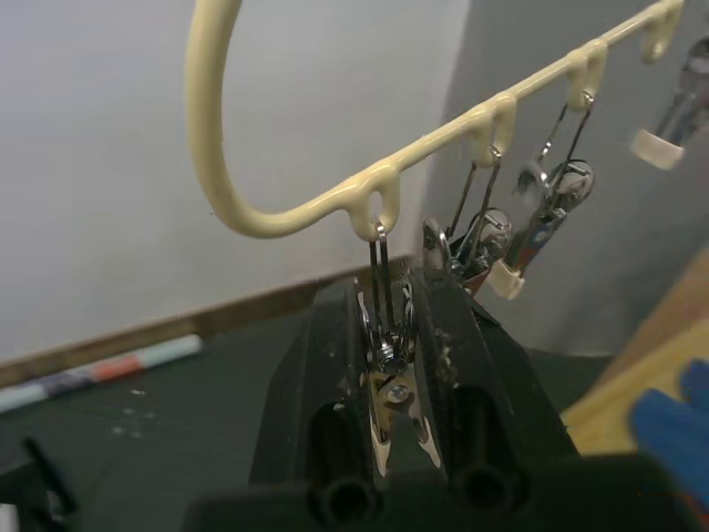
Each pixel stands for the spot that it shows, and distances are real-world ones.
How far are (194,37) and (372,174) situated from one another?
0.044 metres

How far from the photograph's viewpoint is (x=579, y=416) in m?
0.367

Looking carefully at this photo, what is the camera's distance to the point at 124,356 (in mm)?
998

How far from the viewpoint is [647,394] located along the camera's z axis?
381mm

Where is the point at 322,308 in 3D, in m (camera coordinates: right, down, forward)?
(-0.006, 0.009, 0.090)

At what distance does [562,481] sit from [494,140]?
10.3 centimetres

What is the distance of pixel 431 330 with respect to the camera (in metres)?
0.074

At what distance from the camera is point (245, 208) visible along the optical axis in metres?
0.092

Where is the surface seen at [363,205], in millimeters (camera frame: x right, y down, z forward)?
(3, -13, 99)

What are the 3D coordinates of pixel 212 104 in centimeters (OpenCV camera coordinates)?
(-2.6, -3.0, 8.2)

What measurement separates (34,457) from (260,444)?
3.226 feet

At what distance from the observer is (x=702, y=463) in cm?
33.1

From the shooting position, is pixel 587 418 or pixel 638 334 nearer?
pixel 587 418

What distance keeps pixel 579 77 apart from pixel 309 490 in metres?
0.170

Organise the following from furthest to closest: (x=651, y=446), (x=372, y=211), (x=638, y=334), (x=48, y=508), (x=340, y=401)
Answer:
(x=48, y=508), (x=638, y=334), (x=651, y=446), (x=372, y=211), (x=340, y=401)

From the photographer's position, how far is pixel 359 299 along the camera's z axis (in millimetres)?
97

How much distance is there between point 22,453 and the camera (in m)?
0.806

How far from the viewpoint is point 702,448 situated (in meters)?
0.341

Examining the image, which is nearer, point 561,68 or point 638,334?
point 561,68

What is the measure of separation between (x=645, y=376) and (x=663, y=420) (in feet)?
0.193

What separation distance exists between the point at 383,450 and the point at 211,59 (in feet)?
0.309

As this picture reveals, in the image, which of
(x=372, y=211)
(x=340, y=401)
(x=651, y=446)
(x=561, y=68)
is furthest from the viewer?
(x=651, y=446)

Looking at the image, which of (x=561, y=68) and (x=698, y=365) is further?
(x=698, y=365)
